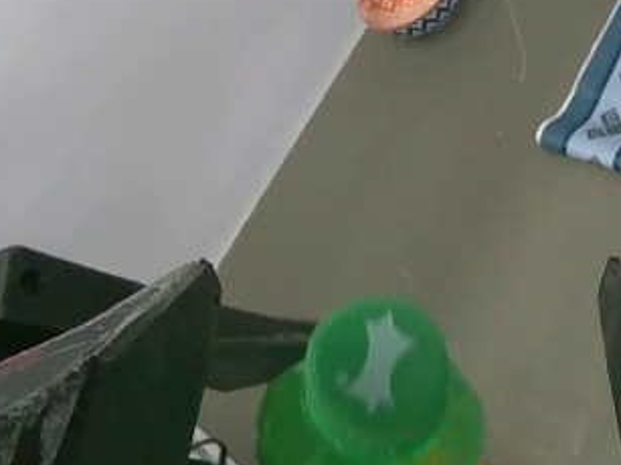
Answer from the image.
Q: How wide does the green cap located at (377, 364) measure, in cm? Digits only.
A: 3.1
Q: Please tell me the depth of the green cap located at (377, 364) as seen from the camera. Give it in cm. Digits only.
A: 16.9
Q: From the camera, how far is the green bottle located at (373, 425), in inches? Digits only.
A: 6.6
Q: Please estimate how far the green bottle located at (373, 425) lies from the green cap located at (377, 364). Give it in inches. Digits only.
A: 0.5
